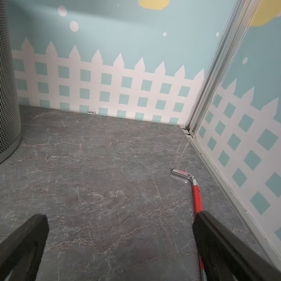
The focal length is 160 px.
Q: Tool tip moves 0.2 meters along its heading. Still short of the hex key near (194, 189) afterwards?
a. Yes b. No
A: b. No
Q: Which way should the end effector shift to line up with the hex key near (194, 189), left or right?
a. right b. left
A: a. right
